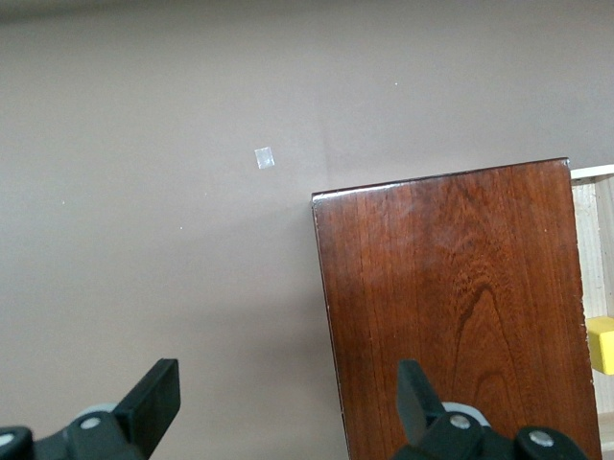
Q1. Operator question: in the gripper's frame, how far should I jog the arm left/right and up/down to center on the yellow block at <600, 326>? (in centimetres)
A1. right by 35.2 cm, down by 7.0 cm

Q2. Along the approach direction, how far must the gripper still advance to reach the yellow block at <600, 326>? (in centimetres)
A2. about 26.6 cm

